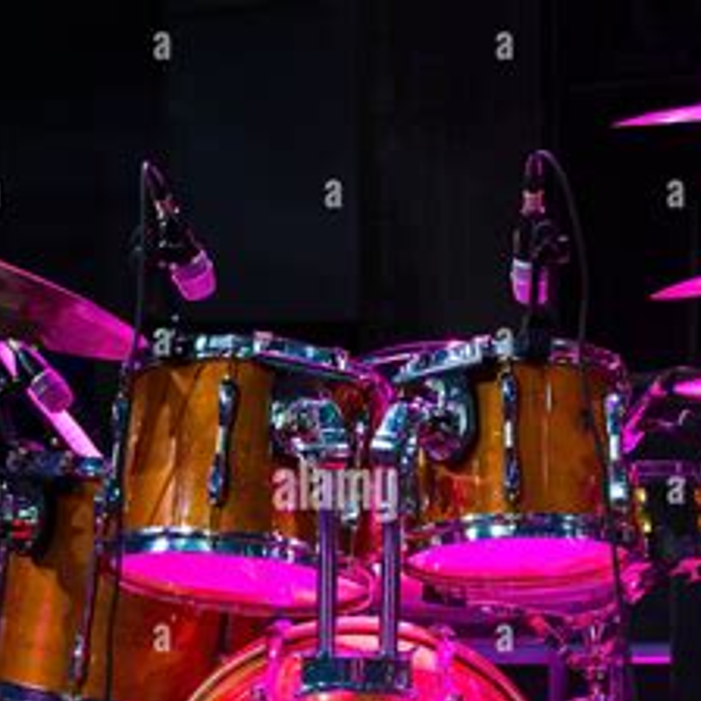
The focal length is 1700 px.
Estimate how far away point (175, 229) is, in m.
3.061
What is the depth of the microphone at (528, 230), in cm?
301.4
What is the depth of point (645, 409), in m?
3.131
